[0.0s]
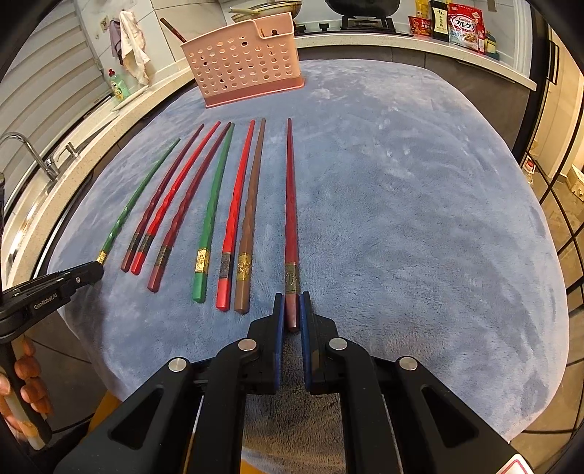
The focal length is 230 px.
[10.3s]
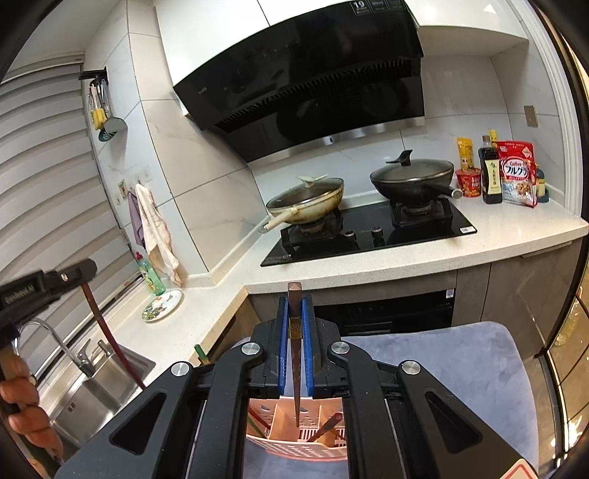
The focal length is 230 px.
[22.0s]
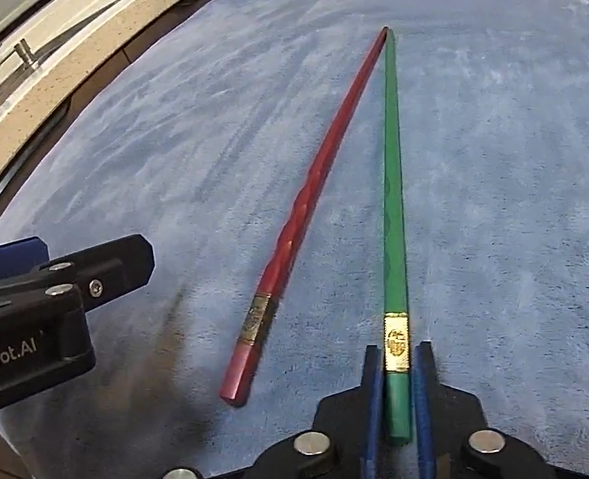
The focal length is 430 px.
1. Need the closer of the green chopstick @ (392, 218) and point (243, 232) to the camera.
The green chopstick @ (392, 218).
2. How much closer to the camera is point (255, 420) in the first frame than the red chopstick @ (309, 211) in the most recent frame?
7.9 cm.
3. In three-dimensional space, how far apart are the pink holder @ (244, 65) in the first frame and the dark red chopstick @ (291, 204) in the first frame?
28.9 cm.
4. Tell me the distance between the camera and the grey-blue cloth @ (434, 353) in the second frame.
35.7 cm.
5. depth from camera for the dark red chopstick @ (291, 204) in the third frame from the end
16.9 cm.
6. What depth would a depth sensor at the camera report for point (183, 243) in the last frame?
19.5 cm.
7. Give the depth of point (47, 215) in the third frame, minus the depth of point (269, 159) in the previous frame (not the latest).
-78.8 cm.
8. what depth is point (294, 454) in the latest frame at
7.5 cm.
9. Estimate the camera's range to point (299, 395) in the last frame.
12.8 cm.
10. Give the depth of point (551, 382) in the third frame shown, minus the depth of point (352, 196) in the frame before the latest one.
-99.9 cm.
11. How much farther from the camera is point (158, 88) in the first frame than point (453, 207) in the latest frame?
32.6 cm.
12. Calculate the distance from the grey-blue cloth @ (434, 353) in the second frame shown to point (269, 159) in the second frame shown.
104.9 cm.
